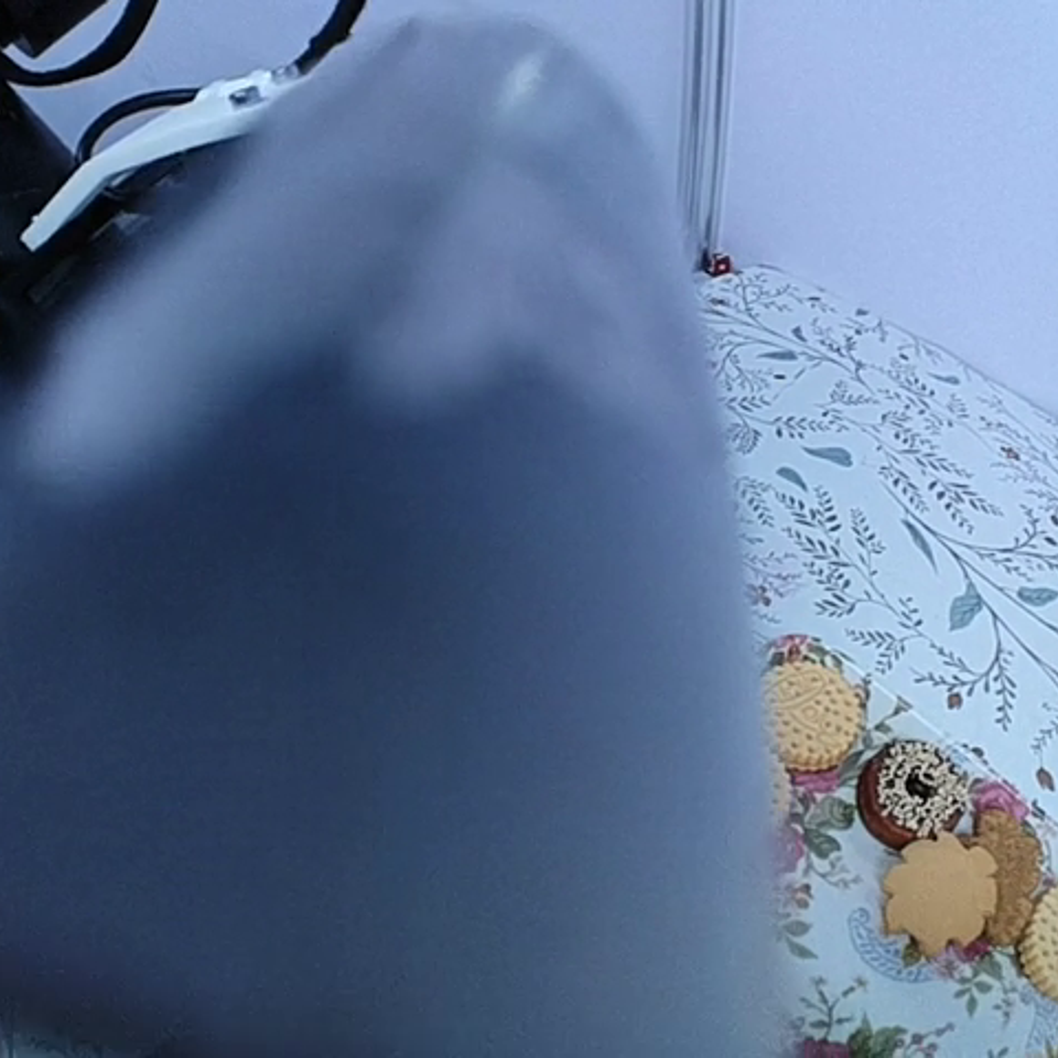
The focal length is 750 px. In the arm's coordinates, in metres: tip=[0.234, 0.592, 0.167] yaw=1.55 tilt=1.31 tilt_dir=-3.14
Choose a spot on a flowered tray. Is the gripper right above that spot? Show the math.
Flowered tray: at (867, 997)
Spot straight below the gripper: below the picture
Error right in the picture ≈ 0.125 m
Error up in the picture ≈ 0.005 m
Picture right, in the arm's axes = (cos(yaw), sin(yaw)) = (cos(1.55), sin(1.55)) = (0.021, 1.000)
Picture up, in the arm's axes = (-sin(yaw), cos(yaw)) = (-1.000, 0.021)
Move = error right · picture right + error up · picture up = 0.125 · (0.021, 1.000) + 0.005 · (-1.000, 0.021) = (-0.002, 0.125) m
Target = tip + move = (0.234, 0.592) + (-0.002, 0.125) = (0.232, 0.717) m
Length of the move = √((-0.002)² + 0.125²) = 0.125 m
Lined up (within 0.02 m)? 0.125 ≥ 0.02, so no
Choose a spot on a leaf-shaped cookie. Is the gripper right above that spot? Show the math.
Leaf-shaped cookie: at (940, 891)
Spot straight below the gripper: below the picture
Error right in the picture ≈ 0.155 m
Error up in the picture ≈ 0.031 m
Picture right, in the arm's axes = (cos(yaw), sin(yaw)) = (cos(1.55), sin(1.55)) = (0.021, 1.000)
Picture up, in the arm's axes = (-sin(yaw), cos(yaw)) = (-1.000, 0.021)
Move = error right · picture right + error up · picture up = 0.155 · (0.021, 1.000) + 0.031 · (-1.000, 0.021) = (-0.028, 0.156) m
Target = tip + move = (0.234, 0.592) + (-0.028, 0.156) = (0.206, 0.748) m
Length of the move = √((-0.028)² + 0.156²) = 0.158 m
Lined up (within 0.02 m)? 0.158 ≥ 0.02, so no
